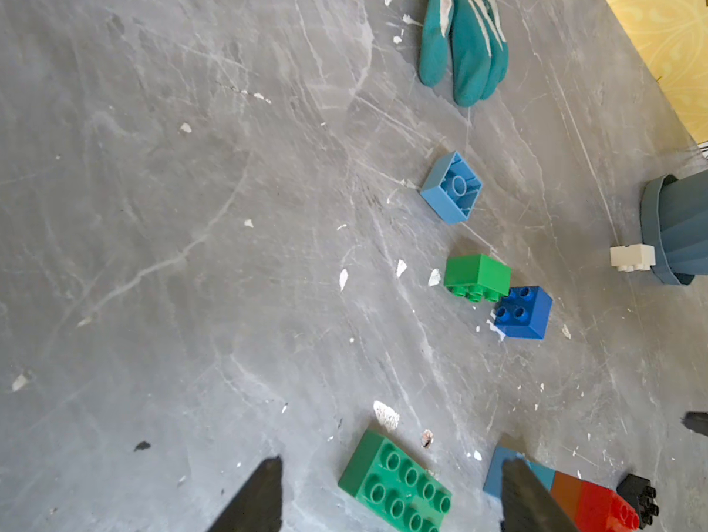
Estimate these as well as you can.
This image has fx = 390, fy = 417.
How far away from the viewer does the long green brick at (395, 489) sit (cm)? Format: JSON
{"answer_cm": 21.3}
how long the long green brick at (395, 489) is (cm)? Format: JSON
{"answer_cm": 6.6}
